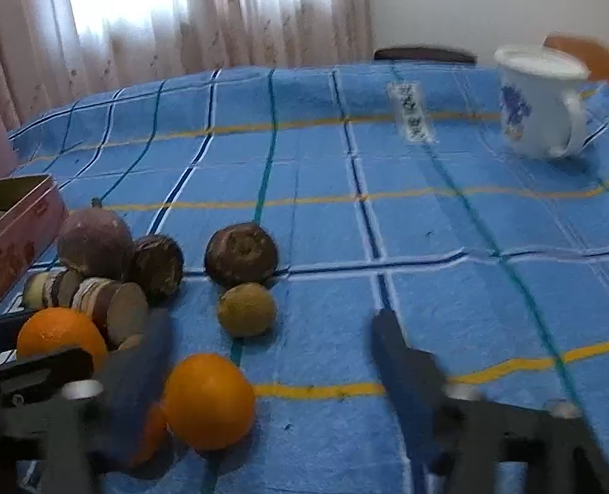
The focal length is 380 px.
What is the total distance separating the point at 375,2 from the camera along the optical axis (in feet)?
6.944

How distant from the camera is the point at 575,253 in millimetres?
198

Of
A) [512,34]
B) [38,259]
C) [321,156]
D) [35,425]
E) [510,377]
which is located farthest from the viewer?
[512,34]

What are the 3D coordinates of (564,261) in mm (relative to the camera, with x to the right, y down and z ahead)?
(164, 13, 193)

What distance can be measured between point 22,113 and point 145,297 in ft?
3.667

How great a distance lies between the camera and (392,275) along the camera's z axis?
0.671 ft

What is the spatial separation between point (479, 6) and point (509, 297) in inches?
95.52

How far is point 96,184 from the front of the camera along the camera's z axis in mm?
346

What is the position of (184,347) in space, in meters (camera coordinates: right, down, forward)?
(-0.060, 0.052, 0.178)

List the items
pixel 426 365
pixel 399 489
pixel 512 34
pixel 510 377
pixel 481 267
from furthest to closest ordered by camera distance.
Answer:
pixel 512 34 → pixel 481 267 → pixel 510 377 → pixel 399 489 → pixel 426 365

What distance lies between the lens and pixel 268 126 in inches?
15.96

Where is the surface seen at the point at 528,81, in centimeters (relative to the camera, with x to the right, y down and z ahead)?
(21.0, -14.5, 27.3)

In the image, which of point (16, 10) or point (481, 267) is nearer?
point (481, 267)

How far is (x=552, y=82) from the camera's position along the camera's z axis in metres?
0.258

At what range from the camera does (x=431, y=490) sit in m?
0.110

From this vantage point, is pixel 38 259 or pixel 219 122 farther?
pixel 219 122

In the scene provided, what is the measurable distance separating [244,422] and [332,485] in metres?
0.041

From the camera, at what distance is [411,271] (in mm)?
205

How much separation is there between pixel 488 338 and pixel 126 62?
1.394m

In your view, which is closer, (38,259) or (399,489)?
(399,489)

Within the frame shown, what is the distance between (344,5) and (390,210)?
7.227 feet

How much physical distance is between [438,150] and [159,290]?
0.921 ft

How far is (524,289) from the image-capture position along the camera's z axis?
0.588 ft
